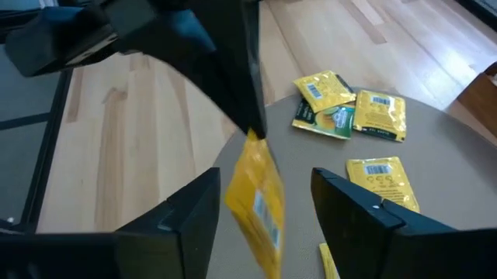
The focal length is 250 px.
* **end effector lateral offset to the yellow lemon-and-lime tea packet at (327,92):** Right 10.4 centimeters.
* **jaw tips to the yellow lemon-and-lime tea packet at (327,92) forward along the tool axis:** 26.5 centimeters.
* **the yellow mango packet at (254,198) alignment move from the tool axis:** Left 0.7 centimeters, then down 0.4 centimeters.
